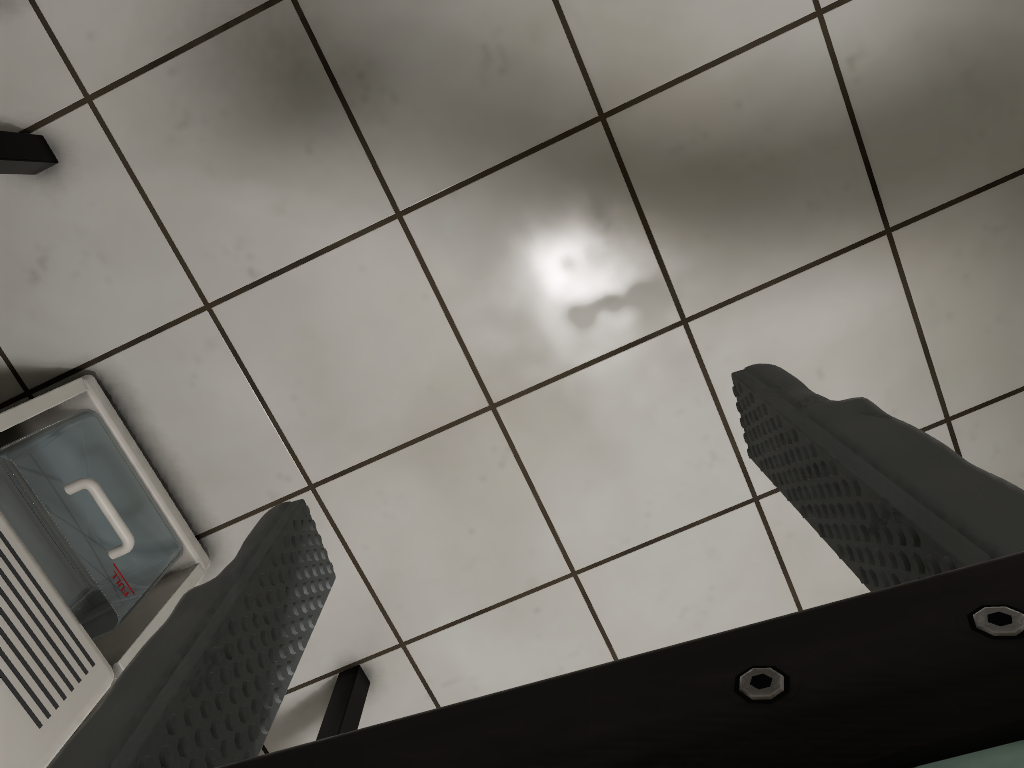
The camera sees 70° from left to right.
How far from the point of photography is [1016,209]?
102.0 centimetres

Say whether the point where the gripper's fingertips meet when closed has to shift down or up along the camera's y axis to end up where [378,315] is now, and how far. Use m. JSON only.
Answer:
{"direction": "up", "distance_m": 0.124}

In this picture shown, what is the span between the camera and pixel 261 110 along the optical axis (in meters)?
0.979

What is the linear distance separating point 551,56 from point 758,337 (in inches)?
19.36

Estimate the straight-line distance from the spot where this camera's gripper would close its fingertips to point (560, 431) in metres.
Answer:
0.922

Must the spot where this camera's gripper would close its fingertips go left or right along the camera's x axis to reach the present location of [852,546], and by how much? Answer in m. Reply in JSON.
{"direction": "right", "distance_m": 0.055}

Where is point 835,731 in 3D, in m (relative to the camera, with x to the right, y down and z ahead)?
(0.025, 0.027, 0.056)

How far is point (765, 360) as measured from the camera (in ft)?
3.527

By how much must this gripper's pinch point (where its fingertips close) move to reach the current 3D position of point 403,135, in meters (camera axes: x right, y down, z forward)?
(-0.152, -0.363, 0.804)

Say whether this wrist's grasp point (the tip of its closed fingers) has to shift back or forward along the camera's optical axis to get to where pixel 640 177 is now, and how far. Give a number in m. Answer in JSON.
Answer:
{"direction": "forward", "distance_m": 0.821}

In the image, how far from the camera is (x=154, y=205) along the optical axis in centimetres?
101.0

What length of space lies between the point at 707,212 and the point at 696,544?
20.29 inches

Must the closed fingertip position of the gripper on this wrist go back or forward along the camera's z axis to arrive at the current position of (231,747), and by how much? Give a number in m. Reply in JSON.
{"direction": "back", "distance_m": 0.062}

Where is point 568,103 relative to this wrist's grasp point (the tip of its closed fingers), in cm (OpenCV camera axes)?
(7.3, -40.3, 79.5)

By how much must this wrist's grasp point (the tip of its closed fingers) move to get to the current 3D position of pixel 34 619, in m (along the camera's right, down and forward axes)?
(-0.520, 0.231, 0.599)

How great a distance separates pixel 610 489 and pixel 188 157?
0.775 metres

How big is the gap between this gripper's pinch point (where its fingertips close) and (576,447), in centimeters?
93.3

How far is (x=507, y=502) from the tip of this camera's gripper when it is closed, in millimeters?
962

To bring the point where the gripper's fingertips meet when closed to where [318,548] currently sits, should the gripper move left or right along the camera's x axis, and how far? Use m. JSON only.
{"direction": "left", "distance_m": 0.053}

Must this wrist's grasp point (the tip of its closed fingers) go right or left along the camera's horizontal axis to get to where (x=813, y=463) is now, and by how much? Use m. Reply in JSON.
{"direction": "right", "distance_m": 0.051}
